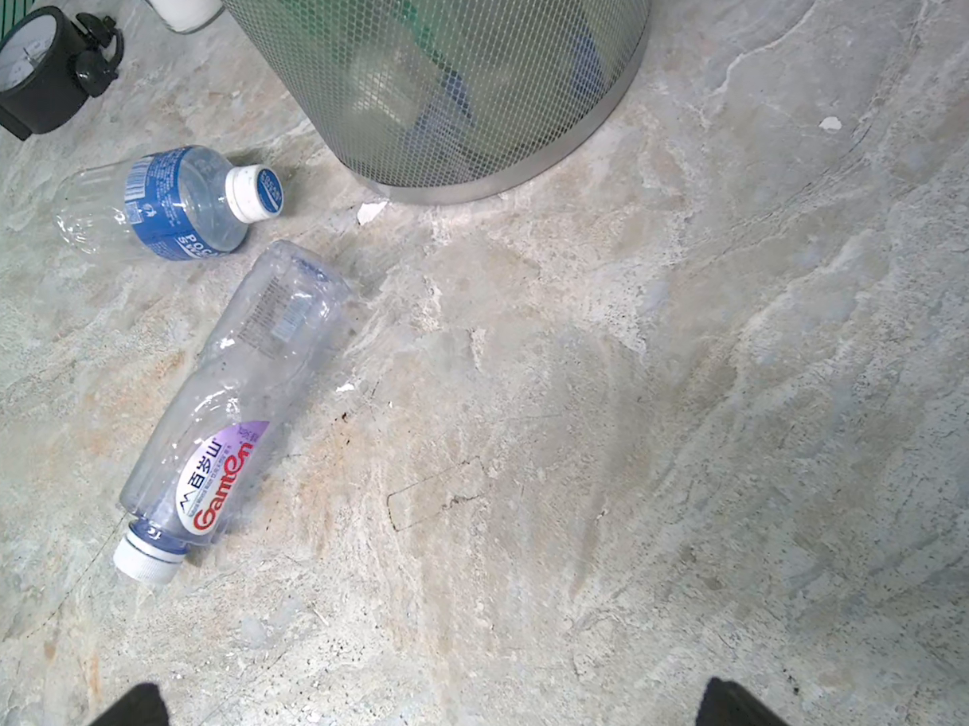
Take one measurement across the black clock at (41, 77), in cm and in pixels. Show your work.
Actual size ≈ 13.6 cm
Edge pixels: (1, 125), (95, 16)
Apparent size = √((95 − 1)² + (125 − 16)²) = 144 px
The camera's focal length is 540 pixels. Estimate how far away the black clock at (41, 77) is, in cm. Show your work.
Distance from the camera = focal length × actual size ÷ apparent size = 540 × 13.6 ÷ 144 = 51.0 cm
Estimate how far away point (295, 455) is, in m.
0.308
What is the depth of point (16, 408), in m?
0.412
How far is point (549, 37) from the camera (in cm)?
23.8
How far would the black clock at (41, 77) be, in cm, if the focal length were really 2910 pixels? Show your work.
Distance from the camera = focal length × actual size ÷ apparent size = 2910 × 13.6 ÷ 144 = 274.8 cm
